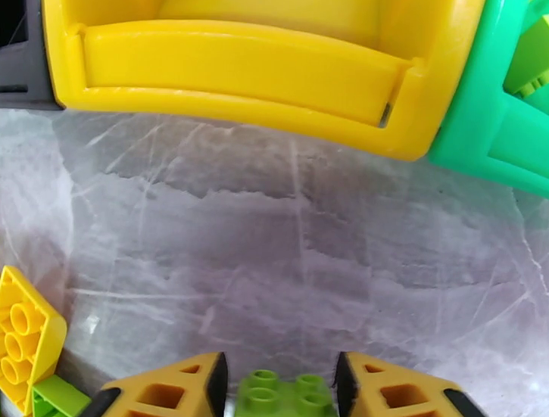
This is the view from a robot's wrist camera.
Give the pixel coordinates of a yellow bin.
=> (233, 59)
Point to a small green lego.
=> (284, 402)
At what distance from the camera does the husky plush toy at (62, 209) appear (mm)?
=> There isn't a husky plush toy in this view.
